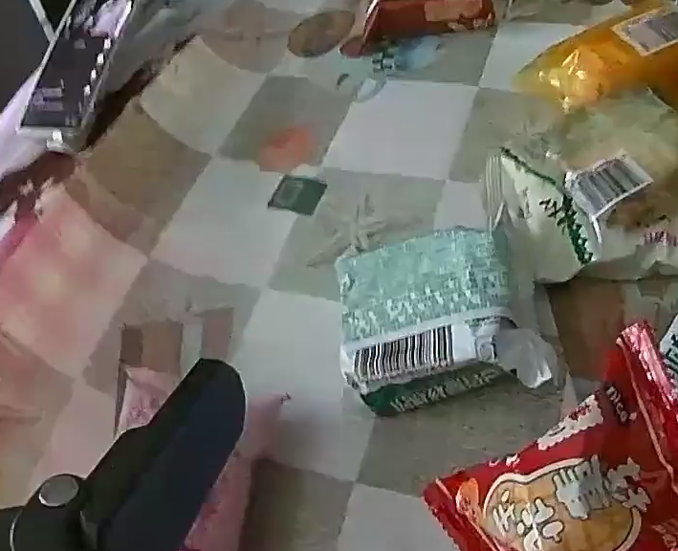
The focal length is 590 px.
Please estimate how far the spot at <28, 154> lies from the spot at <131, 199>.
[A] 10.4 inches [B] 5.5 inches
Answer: B
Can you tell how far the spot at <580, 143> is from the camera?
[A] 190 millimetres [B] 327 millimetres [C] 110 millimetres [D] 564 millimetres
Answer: A
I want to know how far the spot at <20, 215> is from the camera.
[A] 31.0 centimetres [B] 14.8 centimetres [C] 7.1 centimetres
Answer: A
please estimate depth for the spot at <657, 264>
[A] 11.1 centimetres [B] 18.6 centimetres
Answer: B
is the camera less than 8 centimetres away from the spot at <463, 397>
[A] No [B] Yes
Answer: A
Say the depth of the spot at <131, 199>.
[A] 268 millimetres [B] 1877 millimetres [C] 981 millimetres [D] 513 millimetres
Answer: A
